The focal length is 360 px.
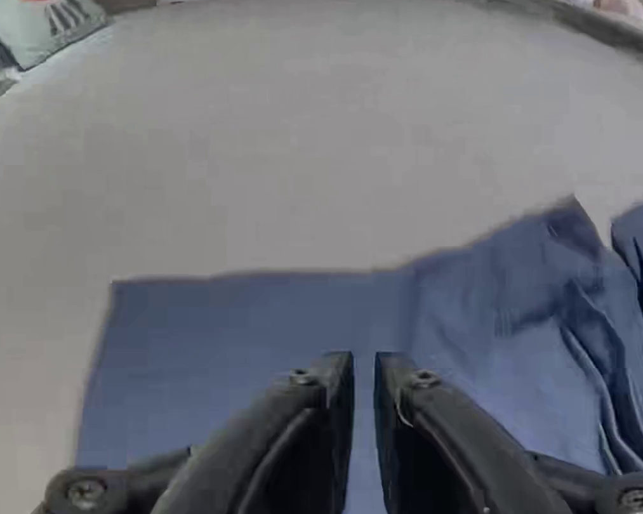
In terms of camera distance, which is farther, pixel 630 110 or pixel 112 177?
pixel 630 110

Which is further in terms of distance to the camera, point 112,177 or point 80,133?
point 80,133

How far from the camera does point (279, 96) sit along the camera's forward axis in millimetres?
332

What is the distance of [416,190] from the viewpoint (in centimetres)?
22.0

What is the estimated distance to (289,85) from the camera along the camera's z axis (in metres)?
0.352

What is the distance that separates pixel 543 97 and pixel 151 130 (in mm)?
420

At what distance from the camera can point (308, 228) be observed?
0.203 meters

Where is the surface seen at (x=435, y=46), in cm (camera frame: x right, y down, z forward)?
(16.4, -31.4, 45.5)

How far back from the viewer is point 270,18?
644 mm

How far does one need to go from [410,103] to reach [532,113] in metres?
0.128

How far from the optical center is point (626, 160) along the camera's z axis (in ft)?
0.779

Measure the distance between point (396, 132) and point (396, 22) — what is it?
0.465 metres

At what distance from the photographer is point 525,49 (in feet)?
1.552

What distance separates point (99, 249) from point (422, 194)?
20.7 centimetres

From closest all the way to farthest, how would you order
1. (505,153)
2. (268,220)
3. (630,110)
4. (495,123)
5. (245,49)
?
(268,220), (505,153), (495,123), (630,110), (245,49)

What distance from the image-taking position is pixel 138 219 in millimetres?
218

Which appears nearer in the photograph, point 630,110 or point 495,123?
point 495,123

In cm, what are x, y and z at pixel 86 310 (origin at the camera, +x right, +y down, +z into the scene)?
(-12.9, 3.3, 17.3)

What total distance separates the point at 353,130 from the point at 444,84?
15.2 cm

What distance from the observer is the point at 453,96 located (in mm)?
322

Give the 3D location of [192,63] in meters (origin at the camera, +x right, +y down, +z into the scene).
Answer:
(-0.192, -0.264, 0.441)

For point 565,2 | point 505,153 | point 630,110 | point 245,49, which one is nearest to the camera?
point 505,153

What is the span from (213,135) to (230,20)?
1.811 feet
